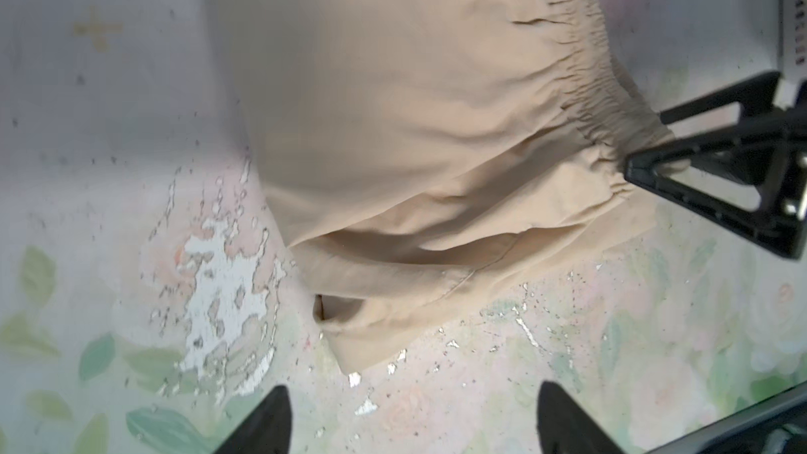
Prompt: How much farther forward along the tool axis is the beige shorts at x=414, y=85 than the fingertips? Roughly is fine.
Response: Roughly 0.13 meters

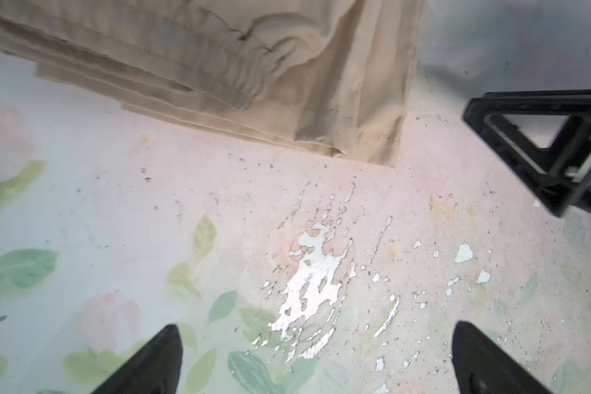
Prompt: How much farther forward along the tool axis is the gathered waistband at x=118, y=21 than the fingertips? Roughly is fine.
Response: Roughly 0.10 meters

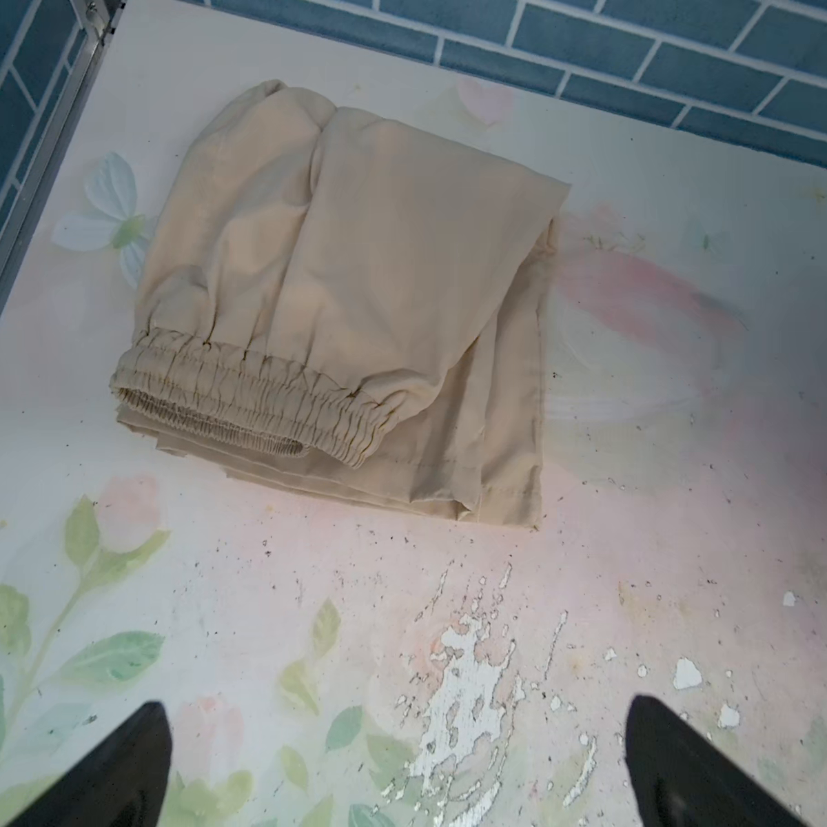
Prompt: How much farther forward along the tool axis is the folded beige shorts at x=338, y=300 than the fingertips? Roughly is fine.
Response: Roughly 0.26 meters

